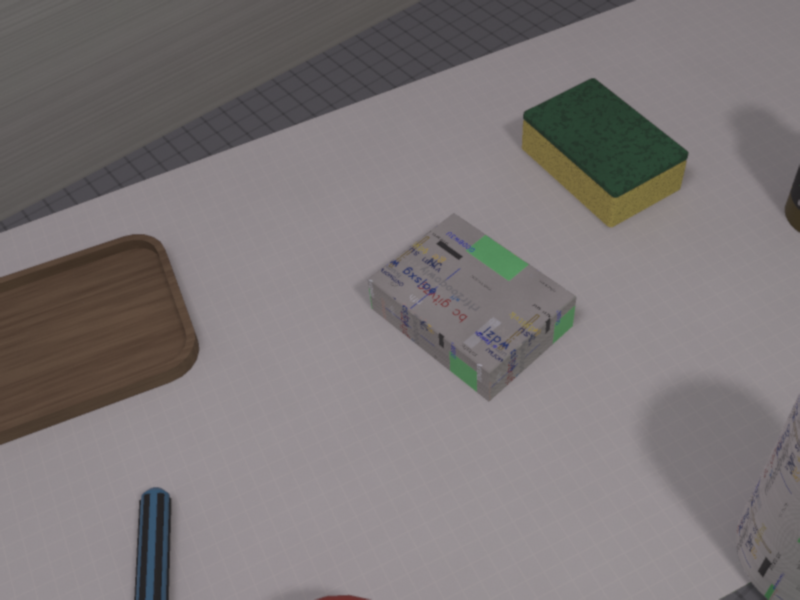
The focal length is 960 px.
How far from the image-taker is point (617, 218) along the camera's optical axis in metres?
0.574

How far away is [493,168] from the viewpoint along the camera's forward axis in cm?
61.8

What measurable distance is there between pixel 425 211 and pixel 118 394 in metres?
0.213

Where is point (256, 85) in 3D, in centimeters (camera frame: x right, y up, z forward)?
(-14.0, 21.0, 94.2)

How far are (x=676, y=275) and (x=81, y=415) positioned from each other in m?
0.341

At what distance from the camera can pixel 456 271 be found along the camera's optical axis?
0.530m

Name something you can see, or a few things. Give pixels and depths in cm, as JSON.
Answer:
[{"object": "sponge", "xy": [603, 151], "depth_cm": 57.5}]

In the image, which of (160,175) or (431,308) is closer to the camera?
(431,308)

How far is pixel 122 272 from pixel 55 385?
0.273 feet

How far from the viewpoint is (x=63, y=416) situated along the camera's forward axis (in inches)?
20.27

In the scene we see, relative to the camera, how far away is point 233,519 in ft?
1.562

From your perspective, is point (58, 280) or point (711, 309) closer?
point (711, 309)

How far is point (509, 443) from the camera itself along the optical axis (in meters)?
0.493

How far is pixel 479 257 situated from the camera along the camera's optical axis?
1.755ft

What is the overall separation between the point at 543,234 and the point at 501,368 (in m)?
0.118

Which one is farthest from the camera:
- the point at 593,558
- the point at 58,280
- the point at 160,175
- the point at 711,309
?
the point at 160,175

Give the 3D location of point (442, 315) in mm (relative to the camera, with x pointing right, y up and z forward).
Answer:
(23, -8, 511)

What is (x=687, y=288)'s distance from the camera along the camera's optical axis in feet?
1.797
